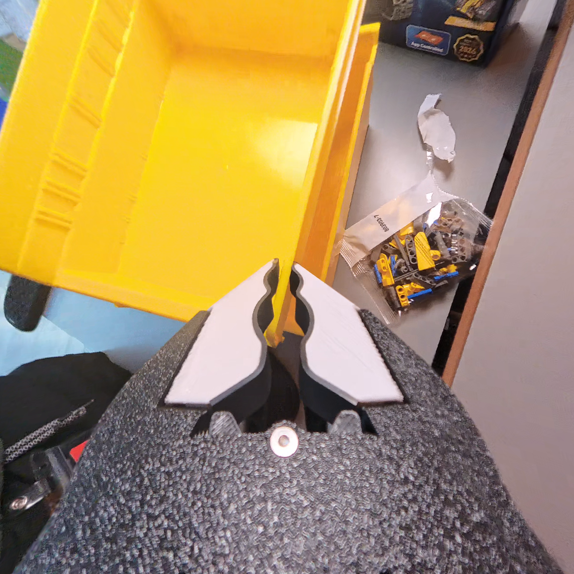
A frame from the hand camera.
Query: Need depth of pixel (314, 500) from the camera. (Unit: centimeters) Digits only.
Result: 4.4
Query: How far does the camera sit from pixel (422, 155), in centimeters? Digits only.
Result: 28.4
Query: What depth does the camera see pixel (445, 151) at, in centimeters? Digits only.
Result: 26.7
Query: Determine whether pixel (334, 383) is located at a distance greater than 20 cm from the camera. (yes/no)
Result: No
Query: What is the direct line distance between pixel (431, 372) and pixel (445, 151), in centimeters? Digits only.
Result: 29.4
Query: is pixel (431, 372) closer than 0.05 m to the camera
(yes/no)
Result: No
